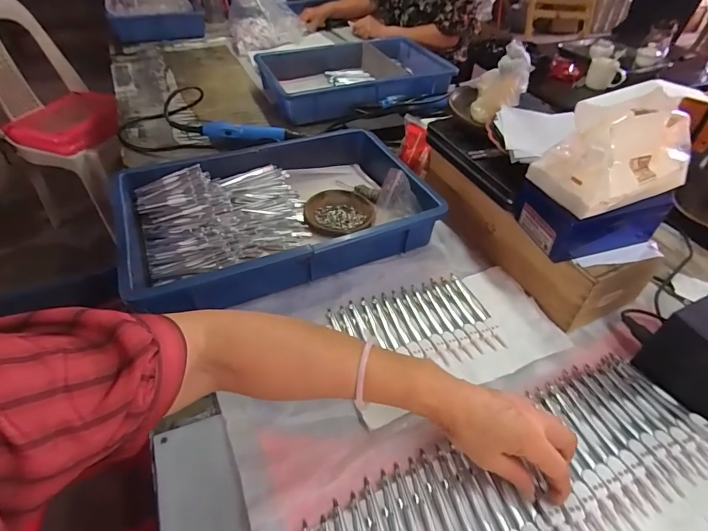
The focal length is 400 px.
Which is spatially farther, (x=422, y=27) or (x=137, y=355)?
(x=422, y=27)

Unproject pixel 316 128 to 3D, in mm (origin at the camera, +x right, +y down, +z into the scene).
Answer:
(-86, -316, 932)

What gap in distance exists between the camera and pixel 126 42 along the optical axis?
4.639 ft

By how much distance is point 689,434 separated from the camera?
0.398 metres

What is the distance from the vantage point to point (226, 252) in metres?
0.547

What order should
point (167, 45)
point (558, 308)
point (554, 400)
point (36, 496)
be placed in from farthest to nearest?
point (167, 45), point (558, 308), point (554, 400), point (36, 496)

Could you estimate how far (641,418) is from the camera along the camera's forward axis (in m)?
0.419

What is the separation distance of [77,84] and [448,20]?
152.6cm

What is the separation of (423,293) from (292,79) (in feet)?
2.767

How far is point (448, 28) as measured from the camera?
1.340m

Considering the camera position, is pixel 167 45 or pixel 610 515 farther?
pixel 167 45

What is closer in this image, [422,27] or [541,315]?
[541,315]

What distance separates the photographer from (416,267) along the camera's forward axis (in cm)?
59.2

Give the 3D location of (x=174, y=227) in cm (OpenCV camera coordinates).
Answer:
(-26.3, -5.6, 59.9)

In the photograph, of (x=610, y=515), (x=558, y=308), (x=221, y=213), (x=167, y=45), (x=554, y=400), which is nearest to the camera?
(x=610, y=515)

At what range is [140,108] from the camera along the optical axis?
3.269ft

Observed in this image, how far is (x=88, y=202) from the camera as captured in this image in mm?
1766

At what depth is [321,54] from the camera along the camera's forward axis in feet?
3.631

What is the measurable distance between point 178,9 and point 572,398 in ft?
5.329

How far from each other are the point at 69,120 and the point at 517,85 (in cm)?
151.5

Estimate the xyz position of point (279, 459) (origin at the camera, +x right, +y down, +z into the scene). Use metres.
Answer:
(-0.071, 0.185, 0.387)

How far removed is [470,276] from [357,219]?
20.2cm
